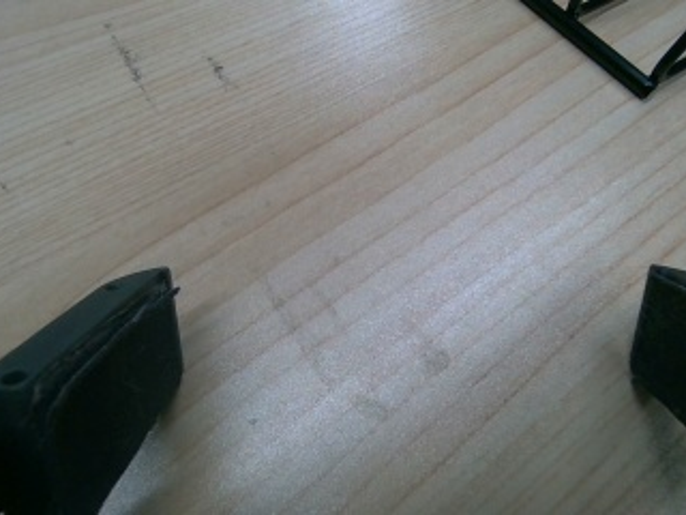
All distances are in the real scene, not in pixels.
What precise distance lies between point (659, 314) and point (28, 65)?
0.176m

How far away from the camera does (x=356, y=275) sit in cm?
10.8

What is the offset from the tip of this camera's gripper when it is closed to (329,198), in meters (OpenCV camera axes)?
(-0.016, -0.022, 0.005)

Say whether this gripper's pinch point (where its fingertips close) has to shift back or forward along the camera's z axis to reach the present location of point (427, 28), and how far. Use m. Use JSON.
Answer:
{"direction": "forward", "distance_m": 0.030}

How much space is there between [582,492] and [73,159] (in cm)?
14.3

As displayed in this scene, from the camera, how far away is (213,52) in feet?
0.466

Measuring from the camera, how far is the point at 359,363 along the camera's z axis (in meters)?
0.100

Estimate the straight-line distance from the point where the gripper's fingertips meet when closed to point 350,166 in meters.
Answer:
0.034

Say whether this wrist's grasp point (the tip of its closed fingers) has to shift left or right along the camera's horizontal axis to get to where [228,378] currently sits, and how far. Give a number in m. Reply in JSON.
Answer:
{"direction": "left", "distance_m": 0.037}

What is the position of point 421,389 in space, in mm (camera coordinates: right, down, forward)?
(16, 28, 97)

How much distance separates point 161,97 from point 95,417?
10.0 centimetres

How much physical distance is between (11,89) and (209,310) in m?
0.096

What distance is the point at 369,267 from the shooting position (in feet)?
0.358

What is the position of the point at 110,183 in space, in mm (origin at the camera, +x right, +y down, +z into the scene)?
(-61, -19, 123)

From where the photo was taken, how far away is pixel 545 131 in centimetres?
12.4

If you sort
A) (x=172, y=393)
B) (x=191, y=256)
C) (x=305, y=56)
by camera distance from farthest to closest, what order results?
(x=305, y=56)
(x=191, y=256)
(x=172, y=393)

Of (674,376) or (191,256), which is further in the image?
(191,256)

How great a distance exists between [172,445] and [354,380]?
0.039 m

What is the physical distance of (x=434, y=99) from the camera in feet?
0.428

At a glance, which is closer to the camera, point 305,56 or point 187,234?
point 187,234

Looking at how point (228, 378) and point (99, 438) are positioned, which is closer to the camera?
point (99, 438)

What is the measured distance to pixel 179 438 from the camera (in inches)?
3.74

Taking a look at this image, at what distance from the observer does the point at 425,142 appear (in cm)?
12.4

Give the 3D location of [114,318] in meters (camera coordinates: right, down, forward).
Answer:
(-0.034, 0.009, 0.070)

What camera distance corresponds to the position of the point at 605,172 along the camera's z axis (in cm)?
11.8

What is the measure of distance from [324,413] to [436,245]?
0.046 metres

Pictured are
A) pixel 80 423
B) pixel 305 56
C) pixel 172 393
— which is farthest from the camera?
pixel 305 56
